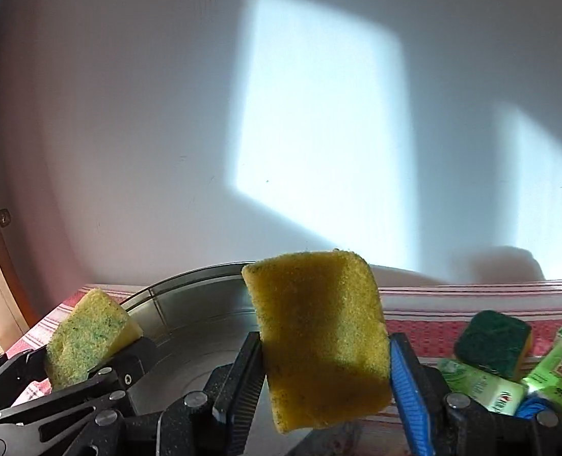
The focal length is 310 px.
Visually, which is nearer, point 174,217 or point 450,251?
point 450,251

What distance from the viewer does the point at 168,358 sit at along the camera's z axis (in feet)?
1.01

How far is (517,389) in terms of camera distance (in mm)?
141

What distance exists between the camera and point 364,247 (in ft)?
1.15

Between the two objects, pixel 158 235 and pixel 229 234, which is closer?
pixel 229 234

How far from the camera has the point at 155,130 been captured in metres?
0.40

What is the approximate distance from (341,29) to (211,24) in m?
0.16

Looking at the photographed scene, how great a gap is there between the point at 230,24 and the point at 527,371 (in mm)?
451

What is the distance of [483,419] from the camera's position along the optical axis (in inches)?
2.19

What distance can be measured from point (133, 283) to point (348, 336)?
0.53 m

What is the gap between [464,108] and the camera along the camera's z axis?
256 millimetres

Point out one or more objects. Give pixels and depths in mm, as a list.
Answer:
- wall (168, 87): 368 mm

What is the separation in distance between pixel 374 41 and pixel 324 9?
0.210 ft

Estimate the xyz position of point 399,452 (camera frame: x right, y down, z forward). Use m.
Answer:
(0.065, 0.130, 0.139)

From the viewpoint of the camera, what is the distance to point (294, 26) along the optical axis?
28.7 cm

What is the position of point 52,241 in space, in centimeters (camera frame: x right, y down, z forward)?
(-57.0, 1.6, 63.1)

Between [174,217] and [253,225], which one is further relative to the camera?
[174,217]

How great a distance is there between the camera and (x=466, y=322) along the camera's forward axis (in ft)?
0.83
